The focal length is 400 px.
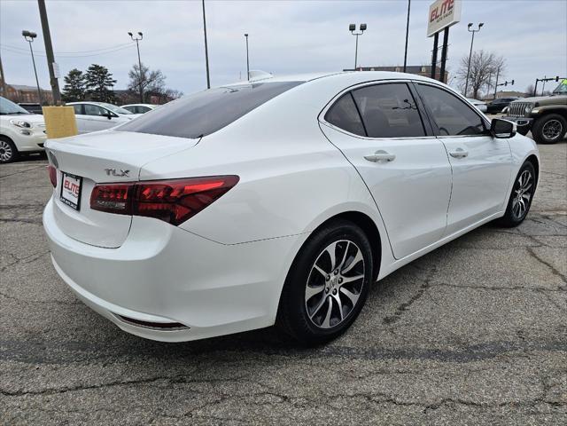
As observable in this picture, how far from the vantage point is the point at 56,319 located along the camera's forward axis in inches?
108

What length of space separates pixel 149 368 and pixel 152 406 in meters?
0.31

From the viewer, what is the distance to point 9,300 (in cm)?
300

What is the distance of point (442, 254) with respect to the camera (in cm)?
379

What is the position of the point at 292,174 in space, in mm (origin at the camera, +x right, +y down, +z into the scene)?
(47, -195, 2035)

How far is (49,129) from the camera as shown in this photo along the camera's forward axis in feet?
30.8

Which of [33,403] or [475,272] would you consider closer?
[33,403]

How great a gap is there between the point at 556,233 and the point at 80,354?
463cm

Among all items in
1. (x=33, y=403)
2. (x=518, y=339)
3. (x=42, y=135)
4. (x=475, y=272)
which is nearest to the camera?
(x=33, y=403)

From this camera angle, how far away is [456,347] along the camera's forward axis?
2369mm

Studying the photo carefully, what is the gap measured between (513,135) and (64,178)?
3768 mm

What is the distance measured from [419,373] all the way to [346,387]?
416 mm

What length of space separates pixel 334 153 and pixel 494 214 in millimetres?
2522

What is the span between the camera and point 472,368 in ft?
7.14

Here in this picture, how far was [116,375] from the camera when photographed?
2160 mm

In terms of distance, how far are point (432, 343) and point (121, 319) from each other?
1755 millimetres

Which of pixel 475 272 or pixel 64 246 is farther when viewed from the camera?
pixel 475 272

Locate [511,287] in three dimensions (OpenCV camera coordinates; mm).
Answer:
(1768, 573, 3119)

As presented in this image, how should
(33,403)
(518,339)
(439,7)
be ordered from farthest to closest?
1. (439,7)
2. (518,339)
3. (33,403)

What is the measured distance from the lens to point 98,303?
197 centimetres

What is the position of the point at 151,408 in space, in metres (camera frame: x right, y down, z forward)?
(-0.63, 0.93, 1.92)

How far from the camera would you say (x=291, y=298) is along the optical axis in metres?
2.11

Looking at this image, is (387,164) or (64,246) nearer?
(64,246)
